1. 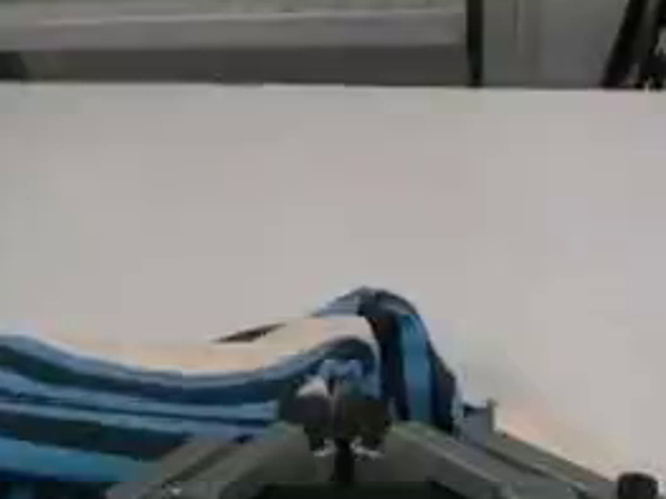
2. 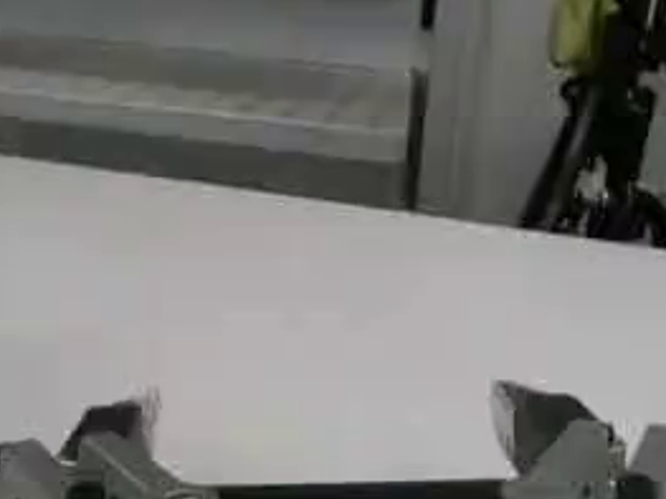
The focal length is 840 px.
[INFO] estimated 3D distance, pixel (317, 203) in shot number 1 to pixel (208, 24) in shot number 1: 69.9 cm.
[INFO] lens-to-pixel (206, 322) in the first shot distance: 32.4 cm.
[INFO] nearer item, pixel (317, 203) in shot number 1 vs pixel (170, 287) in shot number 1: Pixel (170, 287) in shot number 1.
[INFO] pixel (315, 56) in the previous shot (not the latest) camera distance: 137.0 cm.
